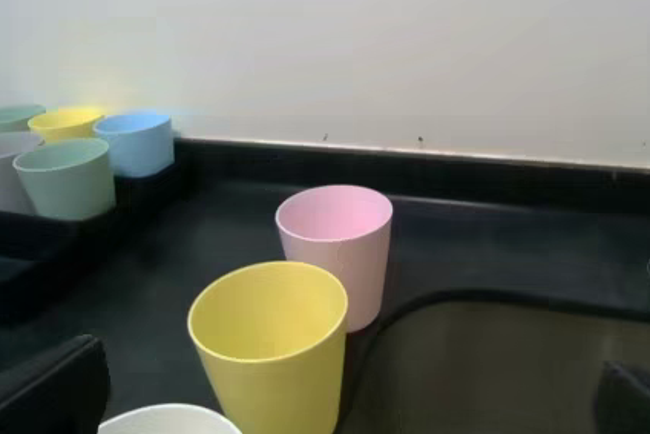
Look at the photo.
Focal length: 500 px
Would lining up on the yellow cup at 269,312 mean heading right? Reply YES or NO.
NO
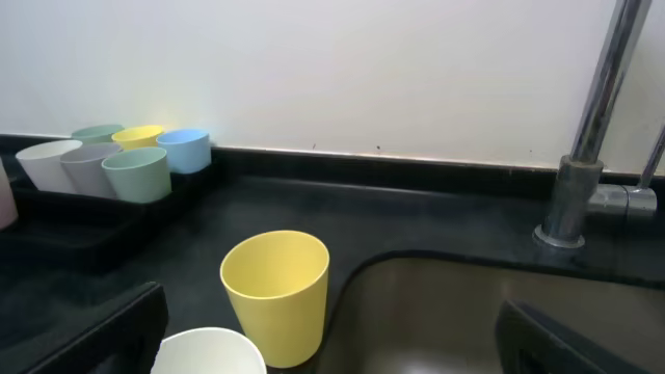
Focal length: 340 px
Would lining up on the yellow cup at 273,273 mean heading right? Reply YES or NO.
NO
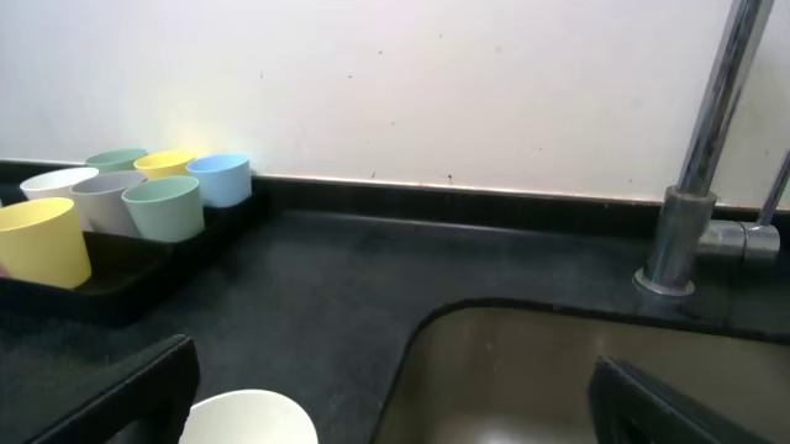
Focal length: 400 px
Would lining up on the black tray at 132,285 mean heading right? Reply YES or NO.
NO
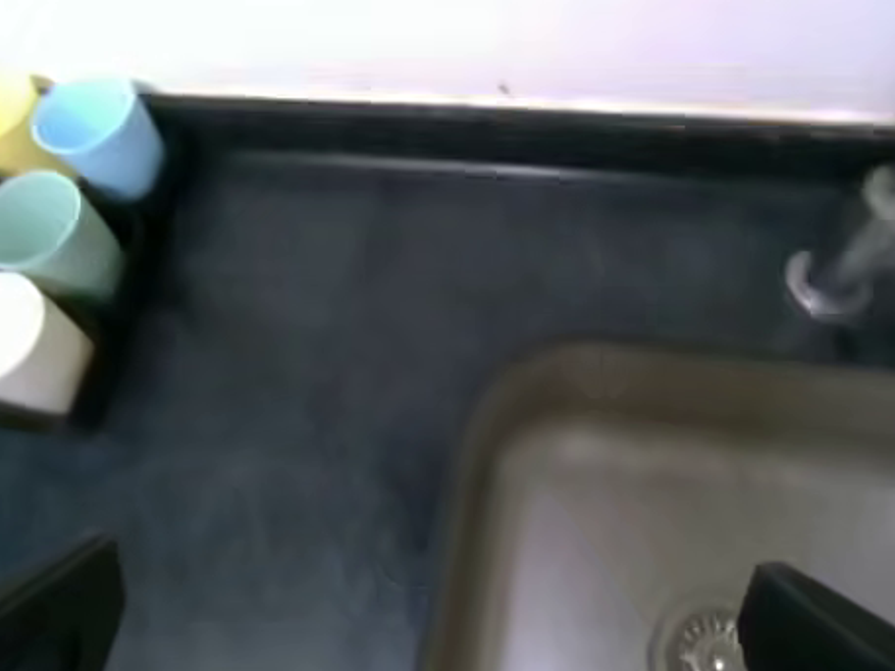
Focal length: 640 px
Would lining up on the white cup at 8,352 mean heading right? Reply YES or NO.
NO
